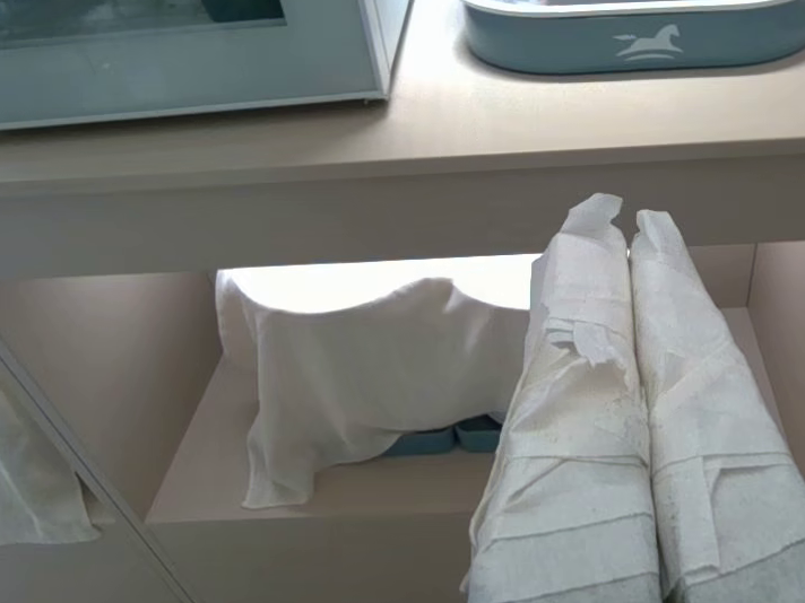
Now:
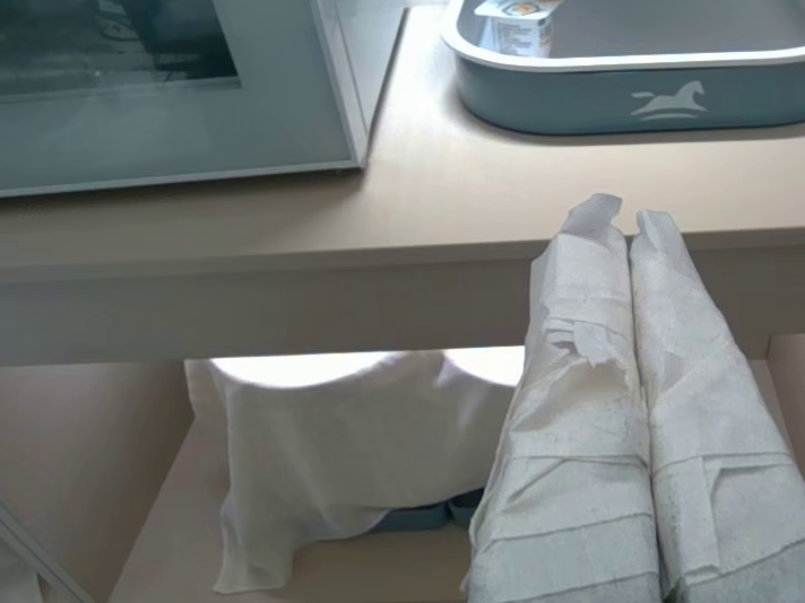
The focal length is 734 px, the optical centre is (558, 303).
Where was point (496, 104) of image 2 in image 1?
[499, 48]
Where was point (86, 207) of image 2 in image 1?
[147, 133]
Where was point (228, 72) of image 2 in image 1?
[276, 15]
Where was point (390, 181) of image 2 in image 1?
[409, 112]
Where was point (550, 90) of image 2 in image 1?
[546, 34]
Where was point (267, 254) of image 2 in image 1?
[307, 166]
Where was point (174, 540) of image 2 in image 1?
[204, 465]
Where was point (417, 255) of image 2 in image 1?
[434, 167]
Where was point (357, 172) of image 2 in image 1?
[382, 103]
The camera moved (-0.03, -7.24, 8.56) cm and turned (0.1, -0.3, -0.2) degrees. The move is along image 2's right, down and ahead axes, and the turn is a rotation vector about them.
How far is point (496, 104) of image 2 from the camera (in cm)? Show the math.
In image 1: (499, 48)
Lens distortion: small
Without the rotation = (499, 48) rotated by (-0.1, 0.3, 0.2) degrees = (504, 49)
Shift in y = 49 - 104 = -55 px
Pixels from centre = 49 - 303 = -254 px
Depth = (focal length * move down - pixels from centre * move ahead) / shift = (734 * (-7.24) - (-254) * 8.56) / (-55) = (-5314.16 - (-2174.24)) / (-55) = -3139.92 / (-55) = 57.1 cm
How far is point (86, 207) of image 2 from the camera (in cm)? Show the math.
In image 1: (147, 133)
Lens distortion: small
Without the rotation = (147, 133) rotated by (-0.1, 0.3, 0.2) degrees = (153, 133)
Shift in y = 133 - 207 = -74 px
Pixels from centre = 133 - 303 = -170 px
Depth = (focal length * move down - pixels from centre * move ahead) / shift = (734 * (-7.24) - (-170) * 8.56) / (-74) = (-5314.16 - (-1455.2)) / (-74) = -3858.96 / (-74) = 52.1 cm
